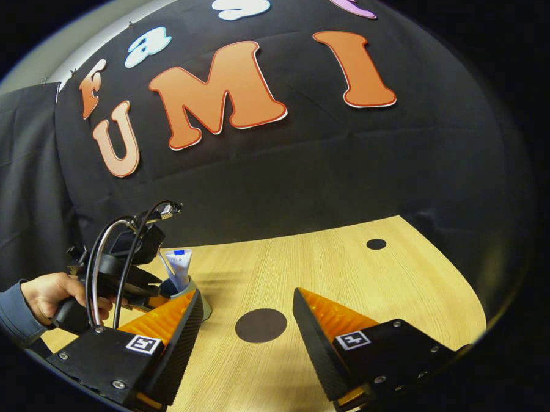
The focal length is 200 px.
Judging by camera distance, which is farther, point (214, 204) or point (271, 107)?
point (214, 204)

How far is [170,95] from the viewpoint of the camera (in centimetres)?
44.8

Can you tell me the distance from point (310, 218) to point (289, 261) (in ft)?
0.560

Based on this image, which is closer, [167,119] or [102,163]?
[167,119]

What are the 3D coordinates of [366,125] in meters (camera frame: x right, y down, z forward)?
(0.250, -0.235, 0.434)

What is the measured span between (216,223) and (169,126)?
0.405 meters

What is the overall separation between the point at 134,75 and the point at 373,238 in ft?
3.304

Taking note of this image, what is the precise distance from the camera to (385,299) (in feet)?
0.961

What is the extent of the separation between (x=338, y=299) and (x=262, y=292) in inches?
6.87

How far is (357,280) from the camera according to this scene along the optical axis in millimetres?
374

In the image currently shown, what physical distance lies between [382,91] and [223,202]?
611 millimetres

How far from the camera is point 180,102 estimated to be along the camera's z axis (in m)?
0.458

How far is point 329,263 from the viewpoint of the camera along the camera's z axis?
45.8 centimetres

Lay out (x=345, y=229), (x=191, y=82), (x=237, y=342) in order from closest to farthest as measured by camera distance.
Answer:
(x=237, y=342) < (x=191, y=82) < (x=345, y=229)

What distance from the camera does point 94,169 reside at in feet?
1.988

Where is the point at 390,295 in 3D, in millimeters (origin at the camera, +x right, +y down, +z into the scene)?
(238, 192, 299)

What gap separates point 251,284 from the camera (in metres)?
0.451

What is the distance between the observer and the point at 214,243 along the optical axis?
27.50 inches

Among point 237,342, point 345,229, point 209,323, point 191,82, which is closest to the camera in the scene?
point 237,342

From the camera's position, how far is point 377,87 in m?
0.369

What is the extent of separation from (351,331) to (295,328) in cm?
27.2

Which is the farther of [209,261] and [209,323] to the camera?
[209,261]

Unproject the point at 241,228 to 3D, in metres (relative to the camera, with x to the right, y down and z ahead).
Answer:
(-0.113, 0.087, 0.647)
